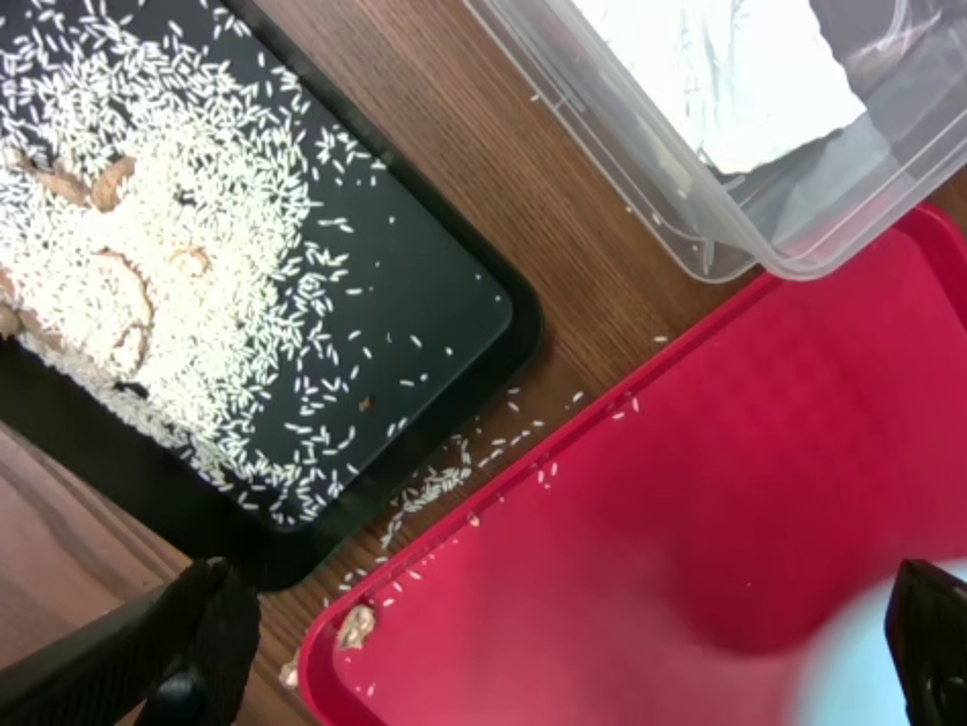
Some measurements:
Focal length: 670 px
the brown scrap located at (119,172) offset from gripper (L/R): left: 19.3 cm
fingers to the white napkin located at (723,52) forward along the gripper's pointing direction: 25.3 cm
the white napkin located at (723,52) lateral offset relative to the gripper: right: 6.7 cm
the red tray located at (837,447) left or right of hand: right
